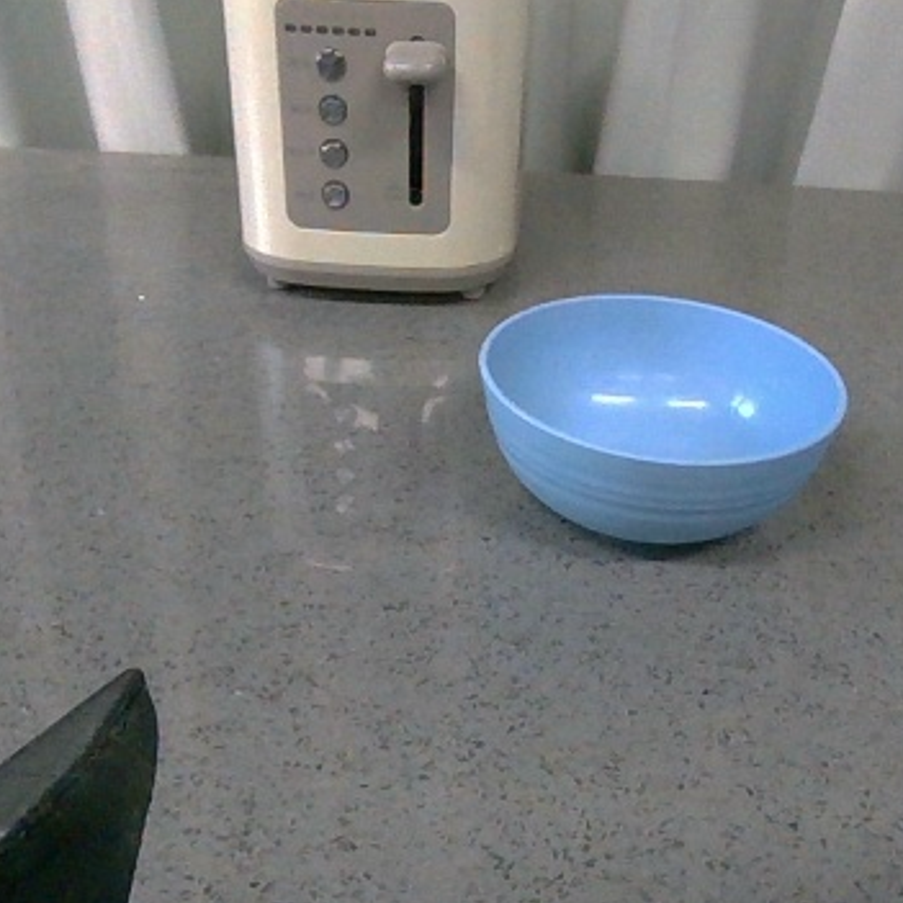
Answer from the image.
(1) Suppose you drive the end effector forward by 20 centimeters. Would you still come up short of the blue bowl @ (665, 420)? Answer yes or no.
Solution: Yes.
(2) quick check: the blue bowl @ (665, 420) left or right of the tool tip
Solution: Right.
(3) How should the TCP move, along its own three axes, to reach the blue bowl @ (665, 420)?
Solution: Right 7.2 centimeters, down 12.5 centimeters and forward 32.2 centimeters.
